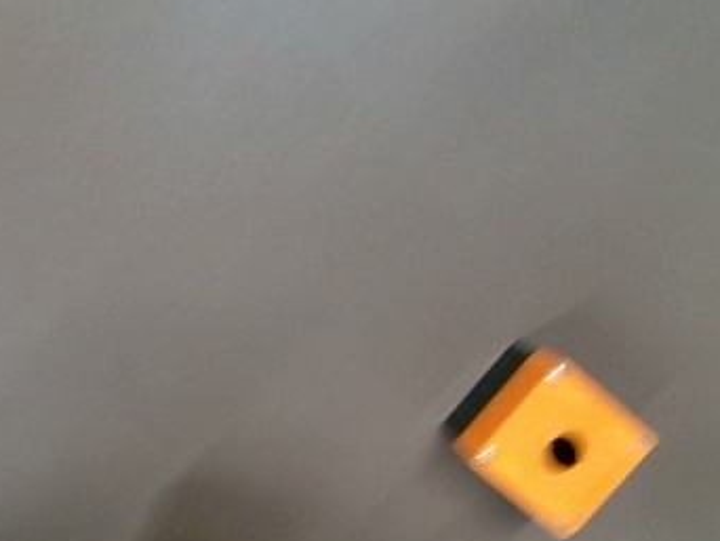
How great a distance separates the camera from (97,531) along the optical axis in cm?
47.6

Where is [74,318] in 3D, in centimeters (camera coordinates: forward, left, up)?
(46.1, 16.7, -2.8)

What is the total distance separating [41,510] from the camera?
18.41 inches

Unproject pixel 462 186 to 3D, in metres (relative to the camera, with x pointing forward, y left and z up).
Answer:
(0.497, -0.059, 0.049)

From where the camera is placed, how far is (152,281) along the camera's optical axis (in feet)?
1.534

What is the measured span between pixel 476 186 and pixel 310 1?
143mm

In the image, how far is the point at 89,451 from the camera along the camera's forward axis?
470mm

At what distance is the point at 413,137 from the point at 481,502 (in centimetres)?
23.2

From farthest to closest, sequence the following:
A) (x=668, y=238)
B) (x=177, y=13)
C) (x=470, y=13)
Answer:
(x=668, y=238)
(x=470, y=13)
(x=177, y=13)

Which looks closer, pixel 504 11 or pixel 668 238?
pixel 504 11

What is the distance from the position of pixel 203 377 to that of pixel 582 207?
0.250m

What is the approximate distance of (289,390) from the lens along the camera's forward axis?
491 mm

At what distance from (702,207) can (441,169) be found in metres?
0.166

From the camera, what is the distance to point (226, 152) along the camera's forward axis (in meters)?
0.468

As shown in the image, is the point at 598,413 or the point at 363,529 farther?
the point at 363,529

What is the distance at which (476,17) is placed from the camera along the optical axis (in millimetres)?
488

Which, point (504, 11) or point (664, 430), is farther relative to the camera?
point (664, 430)

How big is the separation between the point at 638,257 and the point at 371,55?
20.6 cm

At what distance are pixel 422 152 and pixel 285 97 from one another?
0.282 feet

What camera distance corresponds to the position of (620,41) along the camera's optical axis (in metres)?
0.506

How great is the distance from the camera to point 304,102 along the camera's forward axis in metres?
0.474

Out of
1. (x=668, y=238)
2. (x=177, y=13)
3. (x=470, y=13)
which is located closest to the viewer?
(x=177, y=13)

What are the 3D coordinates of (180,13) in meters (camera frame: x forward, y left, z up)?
(0.455, 0.100, 0.142)
